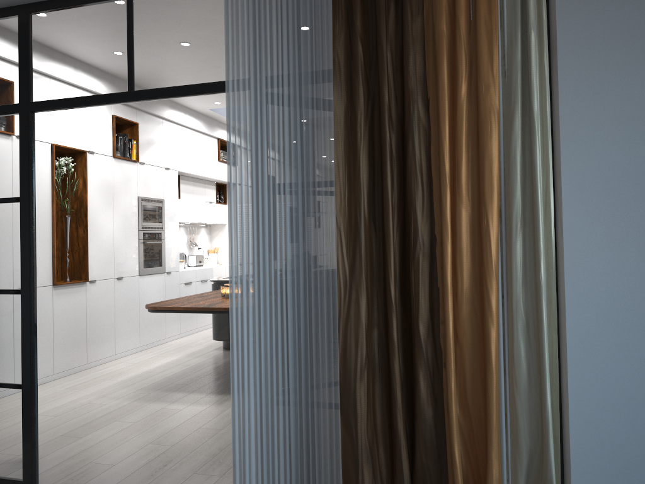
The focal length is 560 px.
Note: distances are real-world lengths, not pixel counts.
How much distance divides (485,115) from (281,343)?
1.25 metres

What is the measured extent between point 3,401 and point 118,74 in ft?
6.32

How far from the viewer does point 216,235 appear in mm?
10038

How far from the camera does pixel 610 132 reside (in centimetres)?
210

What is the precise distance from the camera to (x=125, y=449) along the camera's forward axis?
12.1 ft

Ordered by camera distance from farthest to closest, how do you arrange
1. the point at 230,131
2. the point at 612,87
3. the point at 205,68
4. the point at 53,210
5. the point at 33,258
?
1. the point at 53,210
2. the point at 33,258
3. the point at 205,68
4. the point at 230,131
5. the point at 612,87

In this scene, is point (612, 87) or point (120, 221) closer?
point (612, 87)

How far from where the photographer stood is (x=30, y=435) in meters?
3.06

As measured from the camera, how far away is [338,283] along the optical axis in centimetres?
216

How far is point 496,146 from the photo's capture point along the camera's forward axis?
2.10m

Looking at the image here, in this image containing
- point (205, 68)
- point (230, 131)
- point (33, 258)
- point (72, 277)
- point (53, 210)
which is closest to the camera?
point (230, 131)

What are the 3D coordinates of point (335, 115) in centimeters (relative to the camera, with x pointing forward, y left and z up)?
(221, -5, 44)

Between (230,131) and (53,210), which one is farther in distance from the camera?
(53,210)

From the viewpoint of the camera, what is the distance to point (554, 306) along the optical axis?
2071mm

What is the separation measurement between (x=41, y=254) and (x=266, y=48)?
162 inches

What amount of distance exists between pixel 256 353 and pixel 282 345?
0.12 m

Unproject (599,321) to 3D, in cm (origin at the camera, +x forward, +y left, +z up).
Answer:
(210, -104, -35)

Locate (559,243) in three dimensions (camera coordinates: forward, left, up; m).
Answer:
(2.24, -0.95, -0.07)

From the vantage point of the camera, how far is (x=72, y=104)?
9.90ft

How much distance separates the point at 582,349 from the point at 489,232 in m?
0.57

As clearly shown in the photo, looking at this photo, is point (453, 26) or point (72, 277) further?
point (72, 277)

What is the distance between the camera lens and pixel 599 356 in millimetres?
2094

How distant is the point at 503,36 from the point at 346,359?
138 cm
